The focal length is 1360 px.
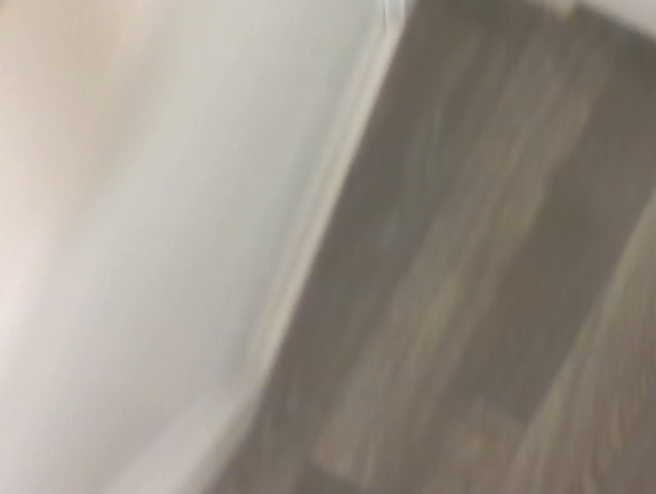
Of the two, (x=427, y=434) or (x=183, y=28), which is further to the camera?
(x=427, y=434)

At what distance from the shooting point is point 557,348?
94.1 cm

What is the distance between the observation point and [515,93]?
936 millimetres

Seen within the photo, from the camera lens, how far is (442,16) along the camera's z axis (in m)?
0.94

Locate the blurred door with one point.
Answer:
[127, 303]

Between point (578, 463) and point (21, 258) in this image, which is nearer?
point (21, 258)

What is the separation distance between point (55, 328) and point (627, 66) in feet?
2.58

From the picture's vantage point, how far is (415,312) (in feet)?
3.11

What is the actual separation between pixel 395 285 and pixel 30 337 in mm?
769

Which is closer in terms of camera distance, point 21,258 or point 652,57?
point 21,258

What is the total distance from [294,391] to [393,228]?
0.13 m

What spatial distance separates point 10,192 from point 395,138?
777 mm

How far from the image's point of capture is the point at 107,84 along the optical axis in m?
0.17

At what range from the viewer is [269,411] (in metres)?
0.96

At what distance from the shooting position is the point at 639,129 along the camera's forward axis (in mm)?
931

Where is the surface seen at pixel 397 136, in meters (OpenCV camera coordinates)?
(0.048, -0.077, 0.942)

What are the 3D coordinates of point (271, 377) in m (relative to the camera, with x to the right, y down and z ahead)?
(-0.039, 0.091, 0.954)

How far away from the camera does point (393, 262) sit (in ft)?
3.10
